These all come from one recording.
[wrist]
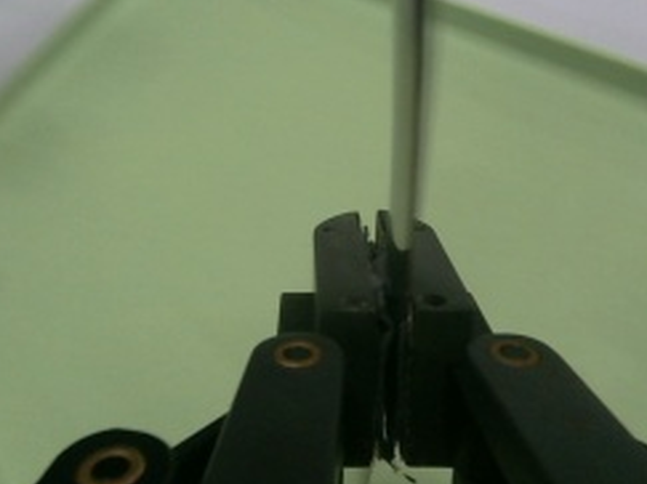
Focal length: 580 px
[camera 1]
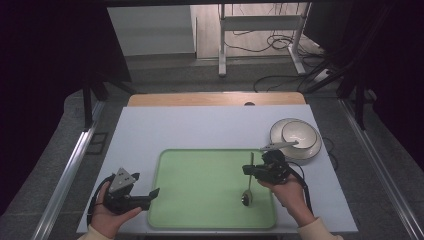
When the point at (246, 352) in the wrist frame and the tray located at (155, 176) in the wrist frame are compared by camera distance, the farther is the tray located at (155, 176) in the wrist frame.
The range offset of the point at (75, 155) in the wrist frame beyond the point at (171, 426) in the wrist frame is 81 mm.
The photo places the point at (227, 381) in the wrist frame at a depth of 209 mm.
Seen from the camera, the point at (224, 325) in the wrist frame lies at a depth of 219 mm.
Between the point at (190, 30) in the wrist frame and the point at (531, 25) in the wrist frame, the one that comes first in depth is the point at (531, 25) in the wrist frame.
